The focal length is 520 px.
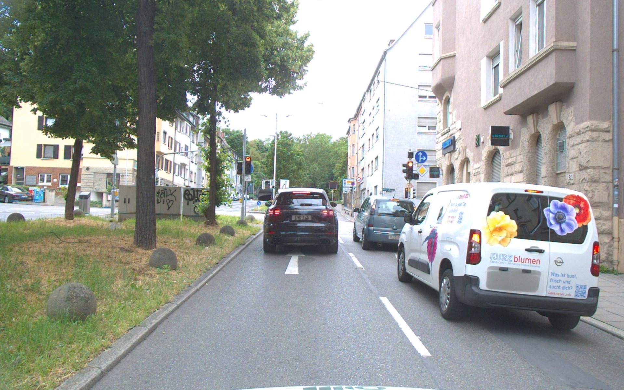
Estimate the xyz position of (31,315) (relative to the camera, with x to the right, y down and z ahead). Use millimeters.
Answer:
(-2928, 1205, 5380)

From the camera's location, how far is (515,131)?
17178mm

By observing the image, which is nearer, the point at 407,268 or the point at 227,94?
the point at 407,268

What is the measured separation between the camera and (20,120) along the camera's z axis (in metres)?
58.1

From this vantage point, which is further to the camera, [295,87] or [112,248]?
[295,87]

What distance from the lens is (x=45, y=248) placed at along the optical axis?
995cm

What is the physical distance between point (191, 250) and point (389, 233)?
19.7ft

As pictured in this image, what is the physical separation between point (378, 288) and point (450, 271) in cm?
181

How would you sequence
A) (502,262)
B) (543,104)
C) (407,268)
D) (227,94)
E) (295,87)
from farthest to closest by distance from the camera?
1. (295,87)
2. (227,94)
3. (543,104)
4. (407,268)
5. (502,262)

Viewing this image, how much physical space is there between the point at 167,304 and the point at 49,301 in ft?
4.56

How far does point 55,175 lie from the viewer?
5769 cm

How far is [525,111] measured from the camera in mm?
16208

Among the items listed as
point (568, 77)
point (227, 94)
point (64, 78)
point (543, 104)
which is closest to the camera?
point (64, 78)

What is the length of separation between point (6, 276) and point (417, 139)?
134 feet

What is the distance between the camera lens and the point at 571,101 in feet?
44.1

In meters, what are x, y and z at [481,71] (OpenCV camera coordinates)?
(6.48, -4.52, 20.71)

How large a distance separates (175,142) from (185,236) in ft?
198

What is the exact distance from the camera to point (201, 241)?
1311 cm

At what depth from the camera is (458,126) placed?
2354cm

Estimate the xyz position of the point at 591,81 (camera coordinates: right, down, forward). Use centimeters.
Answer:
(653, -250, 1248)

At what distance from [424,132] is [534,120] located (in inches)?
1201

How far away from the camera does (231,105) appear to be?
54.5ft

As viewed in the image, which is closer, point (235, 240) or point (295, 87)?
point (235, 240)
